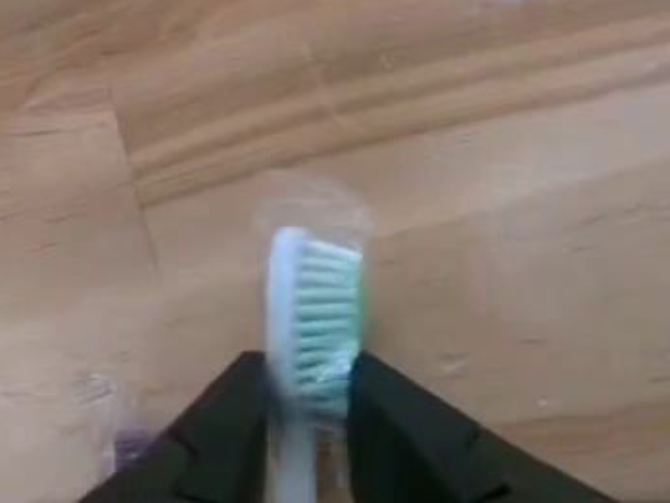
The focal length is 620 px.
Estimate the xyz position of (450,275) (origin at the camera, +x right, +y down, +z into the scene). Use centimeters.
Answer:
(1.9, 0.4, 10.7)

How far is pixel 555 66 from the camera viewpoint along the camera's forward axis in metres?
0.104

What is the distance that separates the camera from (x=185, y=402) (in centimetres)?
11.3

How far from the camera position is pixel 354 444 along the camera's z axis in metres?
0.093

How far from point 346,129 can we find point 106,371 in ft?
0.210

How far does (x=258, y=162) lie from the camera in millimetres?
111

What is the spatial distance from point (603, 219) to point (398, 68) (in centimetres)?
4.1

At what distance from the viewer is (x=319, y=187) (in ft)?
0.359

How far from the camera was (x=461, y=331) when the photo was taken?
10.7 centimetres

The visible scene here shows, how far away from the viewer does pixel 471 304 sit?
106 mm

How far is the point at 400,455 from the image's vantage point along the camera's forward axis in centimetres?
7.4

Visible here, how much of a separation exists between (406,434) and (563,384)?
0.138 ft

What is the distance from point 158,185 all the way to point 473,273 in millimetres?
58

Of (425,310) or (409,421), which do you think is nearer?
(409,421)

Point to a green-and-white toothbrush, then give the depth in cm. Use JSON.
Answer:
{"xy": [317, 313], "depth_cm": 10.1}

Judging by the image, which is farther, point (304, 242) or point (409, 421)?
point (304, 242)

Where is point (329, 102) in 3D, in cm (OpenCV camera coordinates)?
(-0.1, -2.6, 10.9)
